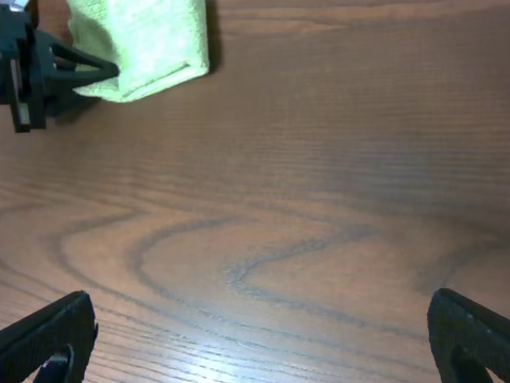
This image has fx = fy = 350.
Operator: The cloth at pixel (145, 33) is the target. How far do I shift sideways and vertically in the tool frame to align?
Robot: 11.0 cm to the left; 7.1 cm up
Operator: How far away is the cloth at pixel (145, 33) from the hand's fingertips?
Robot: 32.1 cm
